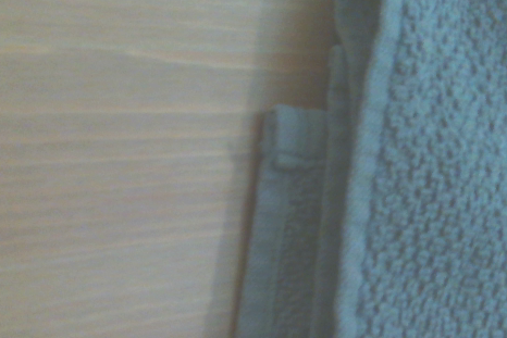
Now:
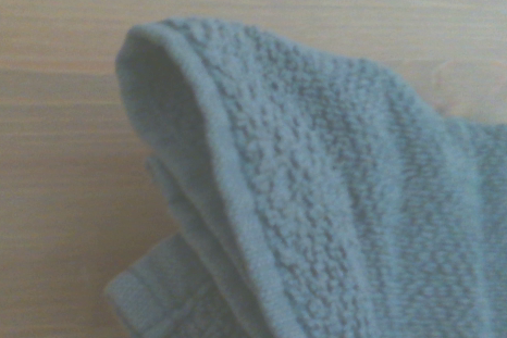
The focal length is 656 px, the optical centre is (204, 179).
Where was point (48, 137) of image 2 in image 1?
[229, 159]
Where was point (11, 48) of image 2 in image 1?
[183, 35]
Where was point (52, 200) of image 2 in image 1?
[237, 245]
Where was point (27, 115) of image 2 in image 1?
[205, 130]
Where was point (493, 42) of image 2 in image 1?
out of view
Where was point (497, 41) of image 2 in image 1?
out of view
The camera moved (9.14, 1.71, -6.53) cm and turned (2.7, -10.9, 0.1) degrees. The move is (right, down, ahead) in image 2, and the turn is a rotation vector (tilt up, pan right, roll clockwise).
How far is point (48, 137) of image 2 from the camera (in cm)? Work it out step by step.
In image 1: (229, 159)
Lens distortion: small
With the camera's turn undone = (229, 159) rotated by (-2.7, 10.9, -0.1) degrees = (356, 190)
Shift in x = 356 - 48 = 308 px
Pixels from centre = 356 - 204 = 152 px
Depth = (focal length × move right - pixels from centre × move ahead) / shift = (656 × 9.14 - 152 × (-6.53)) / 308 = (5995.84 - (-992.56)) / 308 = 6988.4 / 308 = 22.7 cm
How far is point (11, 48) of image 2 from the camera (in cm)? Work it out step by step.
In image 1: (183, 35)
Lens distortion: small
With the camera's turn undone = (183, 35) rotated by (-2.7, 10.9, -0.1) degrees = (308, 66)
Shift in x = 308 - 11 = 297 px
Pixels from centre = 308 - 204 = 104 px
Depth = (focal length × move right - pixels from centre × move ahead) / shift = (656 × 9.14 - 104 × (-6.53)) / 297 = (5995.84 - (-679.12)) / 297 = 6674.96 / 297 = 22.5 cm
